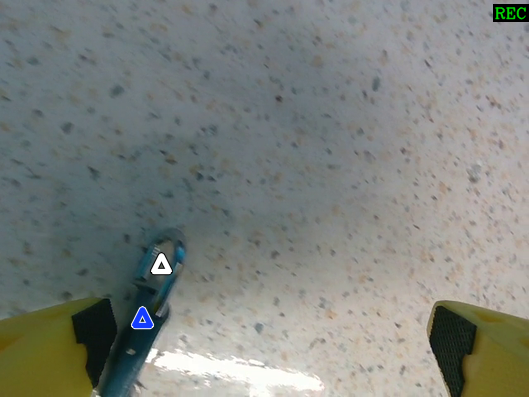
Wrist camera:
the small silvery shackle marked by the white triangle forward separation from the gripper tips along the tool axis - 20 mm
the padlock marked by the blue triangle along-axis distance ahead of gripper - 10 mm
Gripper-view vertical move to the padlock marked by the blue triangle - down
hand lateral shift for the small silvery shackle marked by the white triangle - left by 37 mm
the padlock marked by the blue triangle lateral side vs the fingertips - left
